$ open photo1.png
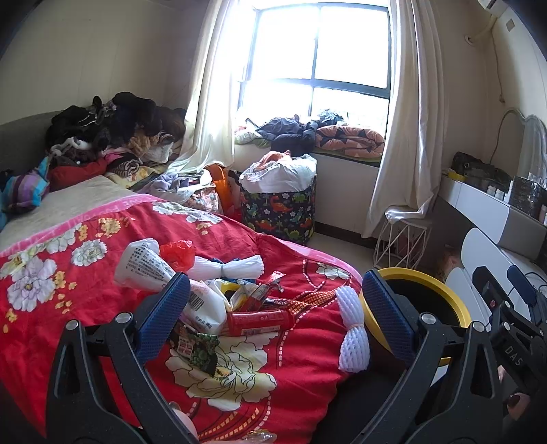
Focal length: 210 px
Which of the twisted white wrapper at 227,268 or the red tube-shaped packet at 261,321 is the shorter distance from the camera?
the red tube-shaped packet
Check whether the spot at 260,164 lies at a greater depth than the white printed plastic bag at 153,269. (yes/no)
yes
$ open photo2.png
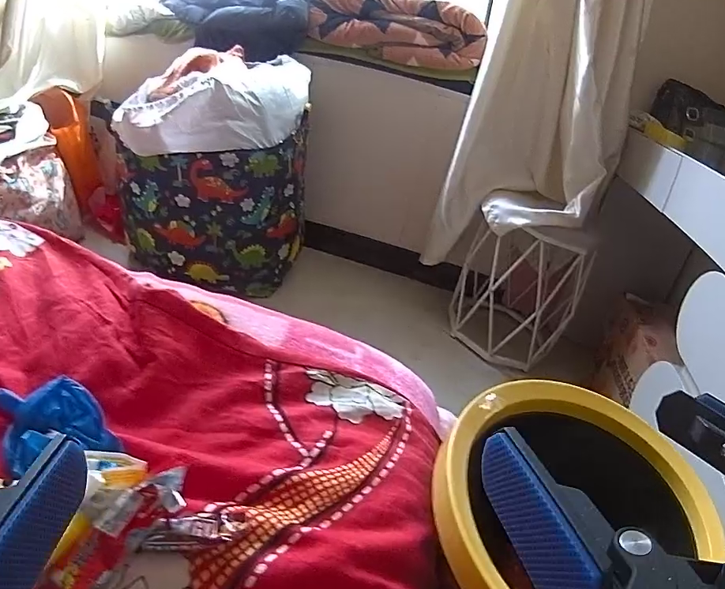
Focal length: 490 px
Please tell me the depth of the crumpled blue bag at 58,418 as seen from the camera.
0.23 meters
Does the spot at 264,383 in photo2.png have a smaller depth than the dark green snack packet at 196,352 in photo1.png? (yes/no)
no
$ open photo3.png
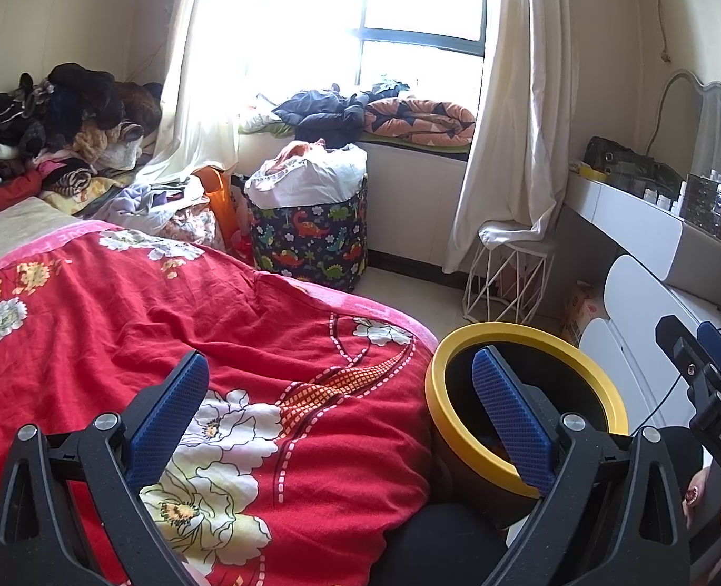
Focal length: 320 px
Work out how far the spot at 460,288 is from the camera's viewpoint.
1.59 meters
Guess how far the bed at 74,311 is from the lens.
0.30 meters
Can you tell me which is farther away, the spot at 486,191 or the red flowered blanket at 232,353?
the spot at 486,191
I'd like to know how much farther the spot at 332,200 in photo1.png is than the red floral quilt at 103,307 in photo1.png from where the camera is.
1.36 meters
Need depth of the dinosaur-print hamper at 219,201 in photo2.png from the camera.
1.12 meters
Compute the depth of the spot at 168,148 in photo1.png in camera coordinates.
1.53 meters
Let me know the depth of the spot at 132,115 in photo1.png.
1.26 meters
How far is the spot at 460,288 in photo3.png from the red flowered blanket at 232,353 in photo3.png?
1.42 meters
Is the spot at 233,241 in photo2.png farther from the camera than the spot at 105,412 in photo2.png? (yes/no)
yes
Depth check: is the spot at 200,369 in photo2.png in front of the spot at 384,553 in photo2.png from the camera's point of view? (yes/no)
no
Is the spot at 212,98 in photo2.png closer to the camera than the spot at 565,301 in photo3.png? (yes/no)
yes
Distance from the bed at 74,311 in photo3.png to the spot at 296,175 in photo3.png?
0.95 meters
